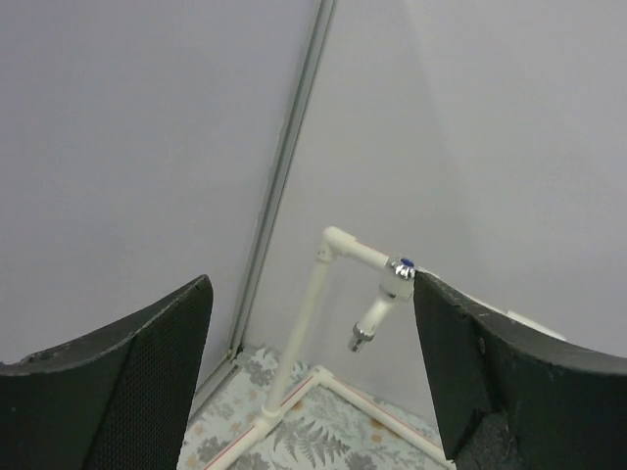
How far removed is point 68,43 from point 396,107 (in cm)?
51.8

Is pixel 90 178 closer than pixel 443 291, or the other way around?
pixel 443 291

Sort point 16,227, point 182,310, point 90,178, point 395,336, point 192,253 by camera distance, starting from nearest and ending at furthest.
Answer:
point 182,310
point 16,227
point 90,178
point 192,253
point 395,336

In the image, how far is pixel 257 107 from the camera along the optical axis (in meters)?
0.60

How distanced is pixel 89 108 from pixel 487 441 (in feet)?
1.22

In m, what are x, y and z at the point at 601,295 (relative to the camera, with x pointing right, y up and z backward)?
(0.492, -0.103, -0.663)

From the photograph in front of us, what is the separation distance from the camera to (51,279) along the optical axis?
0.35m

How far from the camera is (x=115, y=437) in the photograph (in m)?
0.08

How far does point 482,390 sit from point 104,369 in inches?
3.23

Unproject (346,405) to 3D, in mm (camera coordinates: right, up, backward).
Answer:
(56, -351, -791)

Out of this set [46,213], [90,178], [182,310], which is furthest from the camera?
[90,178]

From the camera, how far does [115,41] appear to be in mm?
328

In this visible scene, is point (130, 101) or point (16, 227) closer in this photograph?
point (16, 227)

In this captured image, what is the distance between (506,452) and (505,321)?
3.1cm

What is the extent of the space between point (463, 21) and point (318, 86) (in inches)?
10.40

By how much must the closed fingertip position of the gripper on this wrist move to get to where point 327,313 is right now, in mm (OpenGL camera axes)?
(20, -148, -680)

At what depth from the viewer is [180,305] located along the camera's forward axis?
11.4 cm

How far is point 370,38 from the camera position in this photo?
667 millimetres

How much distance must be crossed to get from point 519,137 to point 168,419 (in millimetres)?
689

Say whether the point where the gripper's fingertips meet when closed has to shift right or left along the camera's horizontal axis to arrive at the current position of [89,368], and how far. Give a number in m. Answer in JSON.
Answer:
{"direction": "left", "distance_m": 0.039}

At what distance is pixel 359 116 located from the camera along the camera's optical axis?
0.70m

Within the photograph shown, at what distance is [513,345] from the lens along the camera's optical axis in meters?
0.08

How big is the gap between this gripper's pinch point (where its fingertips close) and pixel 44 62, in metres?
0.28

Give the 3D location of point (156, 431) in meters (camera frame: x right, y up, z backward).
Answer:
(-0.041, -0.049, -0.096)

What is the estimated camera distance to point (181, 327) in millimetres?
114

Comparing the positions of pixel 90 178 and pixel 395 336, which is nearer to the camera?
pixel 90 178

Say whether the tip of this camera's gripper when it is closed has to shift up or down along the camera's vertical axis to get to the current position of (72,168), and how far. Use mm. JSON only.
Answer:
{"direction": "up", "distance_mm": 79}
